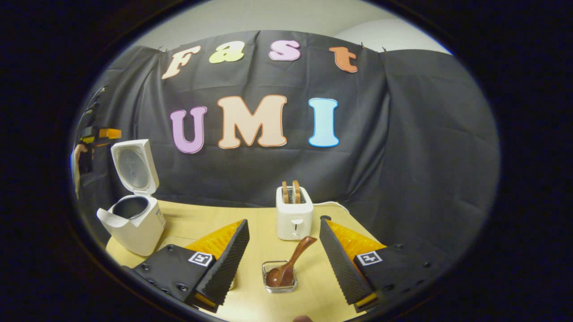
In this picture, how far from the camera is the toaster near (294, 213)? Roughly 17.2 inches from the viewpoint.
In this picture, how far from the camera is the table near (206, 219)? Roughly 21.4 inches from the viewpoint.
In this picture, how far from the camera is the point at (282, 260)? Roughly 14.7 inches from the viewpoint.
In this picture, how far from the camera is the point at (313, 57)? Roughly 26.4 inches from the viewpoint.
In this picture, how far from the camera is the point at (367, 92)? Roughly 28.3 inches from the viewpoint.
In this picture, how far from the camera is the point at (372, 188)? Roughly 31.2 inches from the viewpoint.
